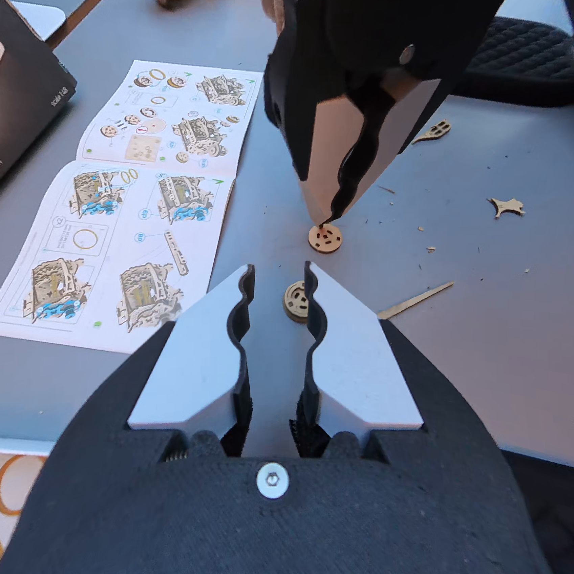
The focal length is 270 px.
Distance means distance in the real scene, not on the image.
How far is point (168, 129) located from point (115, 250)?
12.8 cm

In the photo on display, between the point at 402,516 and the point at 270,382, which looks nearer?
the point at 402,516

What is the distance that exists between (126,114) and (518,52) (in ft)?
1.292

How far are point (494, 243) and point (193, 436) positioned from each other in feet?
0.802

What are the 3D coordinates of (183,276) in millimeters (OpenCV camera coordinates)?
(-74, -7, 192)

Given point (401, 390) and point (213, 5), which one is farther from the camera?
point (213, 5)

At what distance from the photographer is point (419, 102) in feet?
0.426

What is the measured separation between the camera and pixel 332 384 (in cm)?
7.2

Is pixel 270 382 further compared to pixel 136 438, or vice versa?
pixel 270 382

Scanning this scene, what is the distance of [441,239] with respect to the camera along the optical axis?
21.3cm

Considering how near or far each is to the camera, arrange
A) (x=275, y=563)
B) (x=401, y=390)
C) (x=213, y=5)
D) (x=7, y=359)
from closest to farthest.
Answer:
(x=275, y=563)
(x=401, y=390)
(x=7, y=359)
(x=213, y=5)

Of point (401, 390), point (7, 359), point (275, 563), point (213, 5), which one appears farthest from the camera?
point (213, 5)

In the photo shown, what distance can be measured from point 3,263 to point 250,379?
0.649 ft

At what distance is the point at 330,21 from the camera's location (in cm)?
8.2

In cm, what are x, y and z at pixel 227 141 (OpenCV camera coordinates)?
(-5.4, -13.0, 24.5)

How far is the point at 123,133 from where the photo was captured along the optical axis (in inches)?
9.61

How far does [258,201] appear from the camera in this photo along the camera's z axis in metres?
0.224

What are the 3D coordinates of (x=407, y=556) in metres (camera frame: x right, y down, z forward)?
(0.018, 0.041, 0.041)

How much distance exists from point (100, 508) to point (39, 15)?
525mm

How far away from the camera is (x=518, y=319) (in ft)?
0.617

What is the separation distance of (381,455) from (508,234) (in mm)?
232

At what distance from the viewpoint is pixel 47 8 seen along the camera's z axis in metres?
0.328

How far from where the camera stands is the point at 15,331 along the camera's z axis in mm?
172
